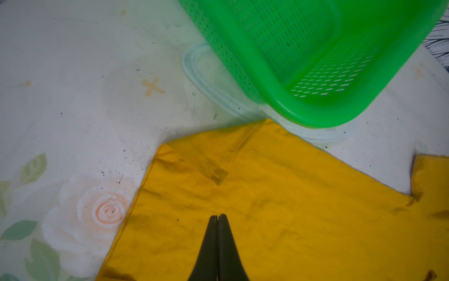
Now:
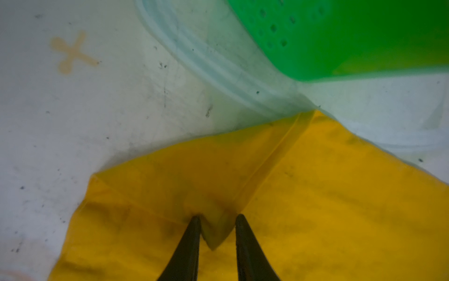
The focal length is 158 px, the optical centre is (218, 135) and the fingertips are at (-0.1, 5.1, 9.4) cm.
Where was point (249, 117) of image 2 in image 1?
[235, 120]
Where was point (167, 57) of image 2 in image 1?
[195, 90]
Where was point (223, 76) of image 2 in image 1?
[222, 100]
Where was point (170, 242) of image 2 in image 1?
[194, 182]
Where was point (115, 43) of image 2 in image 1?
[171, 83]
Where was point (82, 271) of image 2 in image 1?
[152, 193]
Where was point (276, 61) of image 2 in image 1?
[247, 93]
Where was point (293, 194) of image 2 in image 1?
[257, 161]
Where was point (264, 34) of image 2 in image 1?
[241, 80]
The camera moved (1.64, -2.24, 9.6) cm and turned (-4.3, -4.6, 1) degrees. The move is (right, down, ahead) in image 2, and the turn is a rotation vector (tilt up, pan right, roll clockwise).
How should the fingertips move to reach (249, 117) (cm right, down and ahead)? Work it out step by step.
Same point in image 1: (235, 120)
Lens distortion: small, but non-square pixels can throw off triangulation
Depth ≈ 10.2 cm
Right of the camera = (x - centre x) · depth / focal length = (249 - 218) · 10.2 / 158 = 2.0 cm
Down from the camera = (y - centre y) · depth / focal length = (117 - 135) · 10.2 / 158 = -1.2 cm
Offset = (right, down, depth) - fingertips = (2.0, -1.2, 10.2) - (-0.1, 5.1, 9.4) = (2.1, -6.3, 0.8) cm
Between the fingers? no
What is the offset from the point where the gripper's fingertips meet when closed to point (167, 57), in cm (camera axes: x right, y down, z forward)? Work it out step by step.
Same point in image 1: (195, 90)
Lens distortion: small
With the camera's turn undone = (195, 90) rotated by (4.3, 4.6, -1) degrees = (207, 78)
Parallax in x = 207 - 167 = 40 px
Pixels from centre = 207 - 218 = -11 px
Depth = (focal length · move right - pixels from centre · move ahead) / parallax = (158 · 1.64 - (-11) · 9.6) / 40 = (259.12 - (-105.6)) / 40 = 364.72 / 40 = 9.1 cm
Right of the camera ≈ -3.0 cm
Down from the camera ≈ -4.2 cm
Offset = (right, down, depth) - fingertips = (-3.0, -4.2, 9.1) - (-0.1, 5.1, 9.4) = (-2.9, -9.3, -0.3) cm
Between the fingers? no
